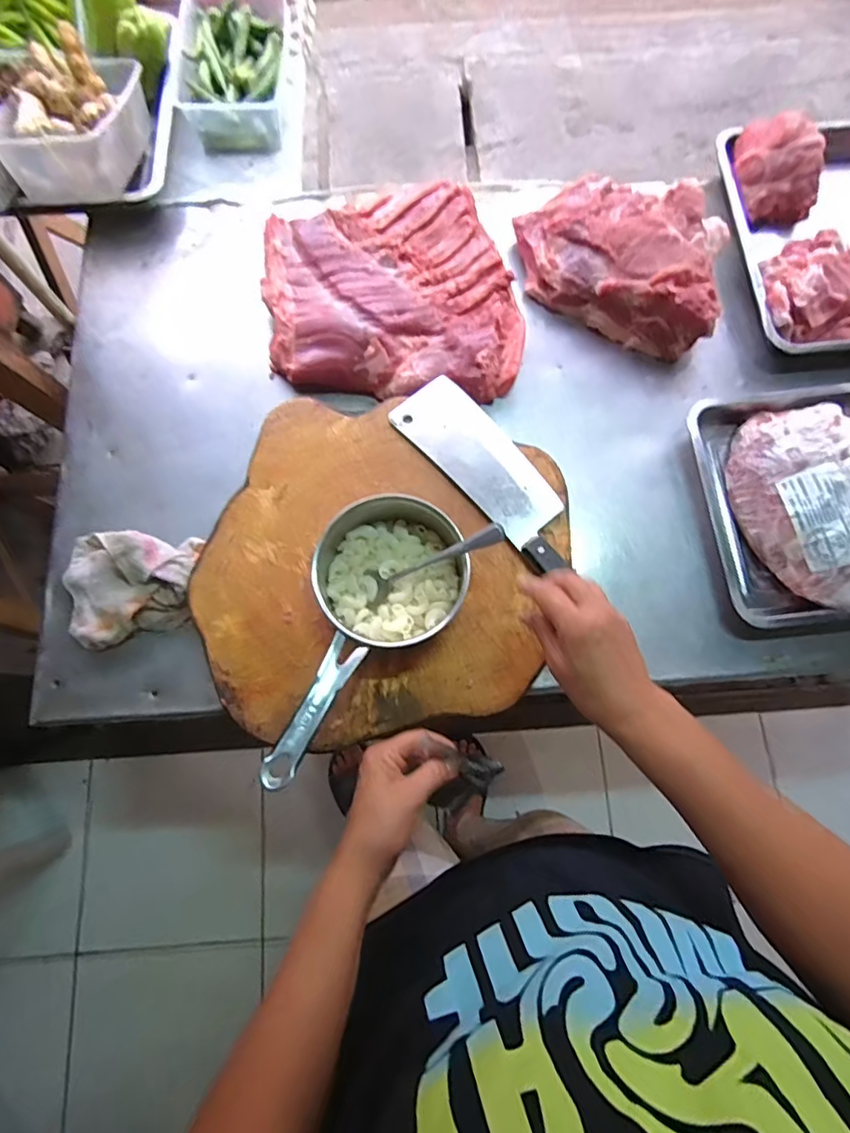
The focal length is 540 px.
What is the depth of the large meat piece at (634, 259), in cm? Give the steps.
Opposite edges: (514, 233), (728, 233)
Physical size ≈ 30.2 cm
Size in the image = 728 − 514 = 214 px
Depth = focal length × physical size ÷ size in the image = 540 × 30.2 ÷ 214 = 76.2 cm
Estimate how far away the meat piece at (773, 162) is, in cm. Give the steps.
Opposite edges: (782, 112), (782, 228)
Physical size ≈ 17.1 cm
Size in the image = 228 − 112 = 116 px
Depth = focal length × physical size ÷ size in the image = 540 × 17.1 ÷ 116 = 79.6 cm
